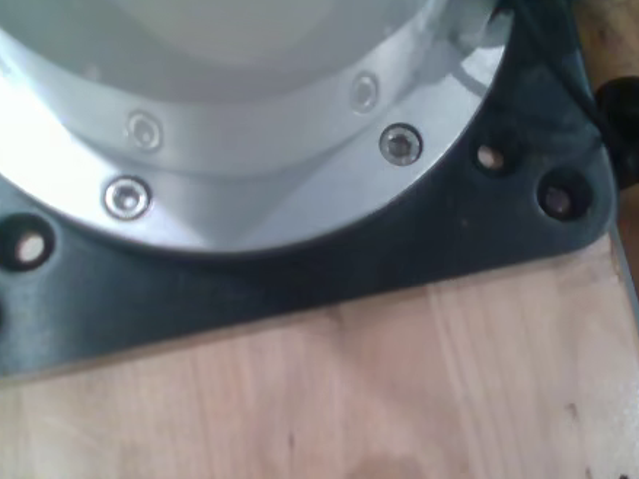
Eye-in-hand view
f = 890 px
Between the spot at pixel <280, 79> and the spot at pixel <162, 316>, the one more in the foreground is the spot at pixel <280, 79>.
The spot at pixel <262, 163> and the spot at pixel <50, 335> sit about 0.07 meters from each other.
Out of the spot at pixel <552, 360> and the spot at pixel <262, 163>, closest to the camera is the spot at pixel <262, 163>.
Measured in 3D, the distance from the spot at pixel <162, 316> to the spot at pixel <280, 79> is 0.09 meters.
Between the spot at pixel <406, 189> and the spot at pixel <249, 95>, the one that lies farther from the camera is the spot at pixel <406, 189>.
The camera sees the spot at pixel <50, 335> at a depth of 0.18 meters.
